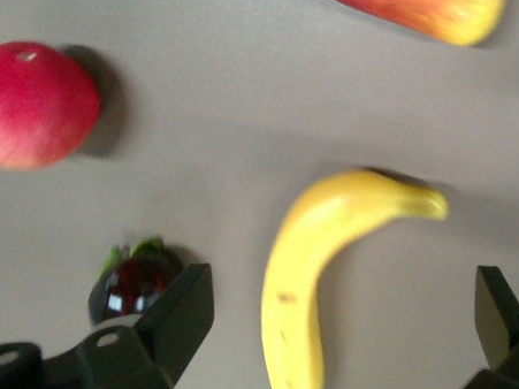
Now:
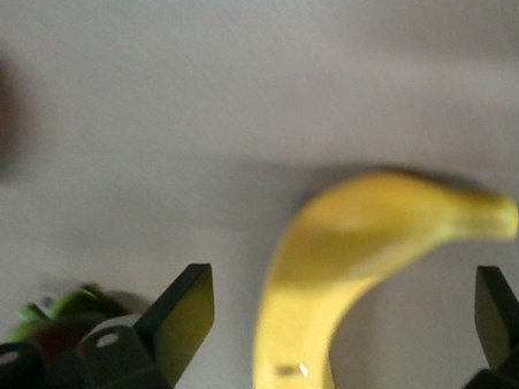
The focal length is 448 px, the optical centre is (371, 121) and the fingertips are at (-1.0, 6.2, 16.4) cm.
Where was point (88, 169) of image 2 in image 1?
[166, 155]
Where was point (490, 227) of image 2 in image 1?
[427, 211]
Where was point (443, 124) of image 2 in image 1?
[403, 141]
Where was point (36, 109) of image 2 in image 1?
[137, 110]
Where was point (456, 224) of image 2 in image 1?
[403, 207]
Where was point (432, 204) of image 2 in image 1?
[387, 193]
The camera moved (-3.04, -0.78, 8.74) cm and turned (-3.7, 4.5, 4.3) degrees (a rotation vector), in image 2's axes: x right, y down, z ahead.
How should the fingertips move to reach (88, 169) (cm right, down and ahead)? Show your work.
Match in image 1: (166, 155)
Lens distortion: small
With the camera's turn undone = (166, 155) rotated by (3.7, -4.5, -4.3) degrees = (125, 144)
Disparity in x = 125 - 88 = 37 px
Pixels from centre = 125 - 371 = -246 px
Depth = (focal length * move right - pixels from centre * move ahead) / disparity = (448 * (-3.04) - (-246) * 8.74) / 37 = (-1361.92 - (-2150.04)) / 37 = 788.12 / 37 = 21.3 cm
Right of the camera ~ -13.6 cm
Down from the camera ~ 2.4 cm
From the fingertips = (right, down, depth) - fingertips = (-13.6, 2.4, 21.3) - (-1.0, 6.2, 16.4) = (-12.6, -3.8, 4.9) cm
Between the fingers? no
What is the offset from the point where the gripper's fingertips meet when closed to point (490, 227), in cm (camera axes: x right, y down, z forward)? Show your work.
Match in image 1: (427, 211)
Lens distortion: small
With the camera's turn undone = (427, 211) rotated by (3.7, -4.5, -4.3) degrees = (397, 178)
Disparity in x = 397 - 490 = -93 px
Pixels from centre = 397 - 371 = 26 px
Depth = (focal length * move right - pixels from centre * move ahead) / disparity = (448 * (-3.04) - 26 * 8.74) / (-93) = (-1361.92 - 227.24) / (-93) = -1589.16 / (-93) = 17.1 cm
Right of the camera = (x - centre x) * depth / focal length = (490 - 371) * 17.1 / 448 = 4.5 cm
Down from the camera = (y - centre y) * depth / focal length = (227 - 121) * 17.1 / 448 = 4.0 cm
From the fingertips = (right, down, depth) - fingertips = (4.5, 4.0, 17.1) - (-1.0, 6.2, 16.4) = (5.5, -2.2, 0.7) cm
Between the fingers? no
